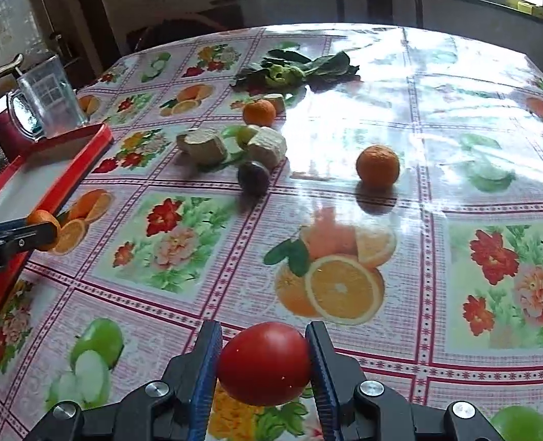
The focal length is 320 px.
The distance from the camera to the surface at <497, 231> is 177 mm.
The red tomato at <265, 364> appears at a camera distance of 94 mm.
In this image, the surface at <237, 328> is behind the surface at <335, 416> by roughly 104 mm.
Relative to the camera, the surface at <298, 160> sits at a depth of 276 mm.
